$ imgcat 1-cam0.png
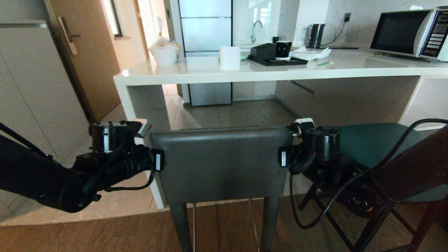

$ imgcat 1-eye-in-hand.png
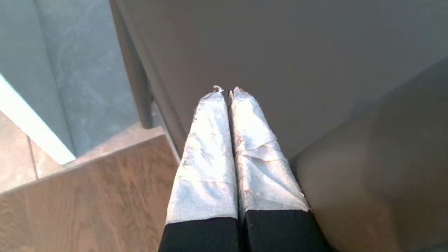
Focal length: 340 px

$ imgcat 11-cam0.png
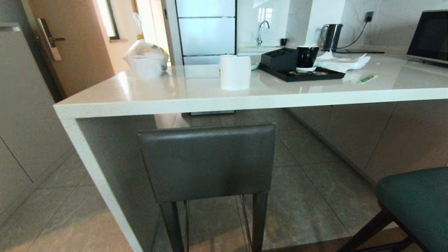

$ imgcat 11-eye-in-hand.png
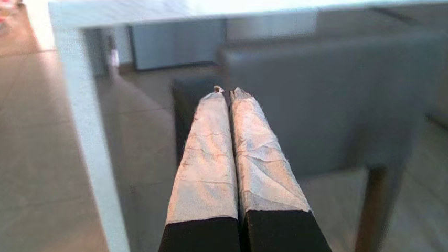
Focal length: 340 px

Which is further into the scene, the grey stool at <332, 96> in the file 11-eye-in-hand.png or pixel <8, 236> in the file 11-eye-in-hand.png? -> pixel <8, 236> in the file 11-eye-in-hand.png
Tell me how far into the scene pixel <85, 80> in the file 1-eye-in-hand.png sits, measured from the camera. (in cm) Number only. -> 90.6
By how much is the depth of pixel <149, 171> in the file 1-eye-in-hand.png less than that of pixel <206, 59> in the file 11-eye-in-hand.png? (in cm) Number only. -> 161.0
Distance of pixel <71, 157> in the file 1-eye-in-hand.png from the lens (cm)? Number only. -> 80.4
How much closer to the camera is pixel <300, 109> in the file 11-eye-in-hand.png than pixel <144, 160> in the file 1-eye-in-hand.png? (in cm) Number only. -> 31.2
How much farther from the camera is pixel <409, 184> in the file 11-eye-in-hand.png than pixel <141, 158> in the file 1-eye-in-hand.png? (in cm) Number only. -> 59.3
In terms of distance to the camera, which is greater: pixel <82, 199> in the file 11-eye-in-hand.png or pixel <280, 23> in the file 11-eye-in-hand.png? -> pixel <280, 23> in the file 11-eye-in-hand.png
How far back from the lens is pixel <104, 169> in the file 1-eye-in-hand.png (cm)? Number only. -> 82.2
